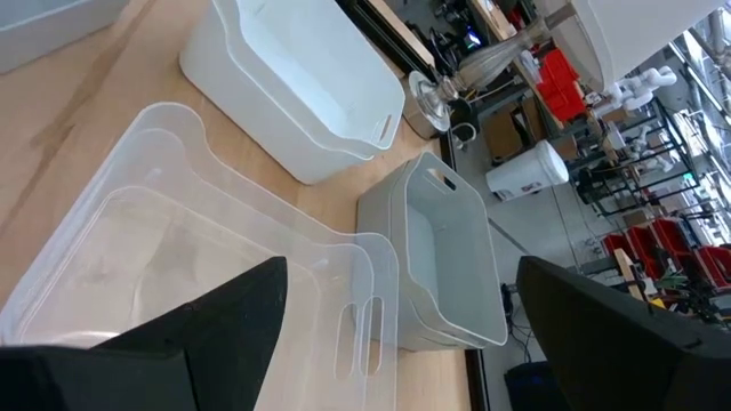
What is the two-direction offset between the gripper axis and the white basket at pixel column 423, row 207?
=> The alignment correction needed for the white basket at pixel column 423, row 207 in the gripper frame is 64 mm right and 120 mm down.
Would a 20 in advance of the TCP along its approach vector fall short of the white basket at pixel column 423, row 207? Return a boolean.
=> False
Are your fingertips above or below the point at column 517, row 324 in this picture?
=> The fingertips appear above the point at column 517, row 324 in the picture.
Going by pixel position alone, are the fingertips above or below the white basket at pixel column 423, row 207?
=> In the photo, the fingertips are below the white basket at pixel column 423, row 207.
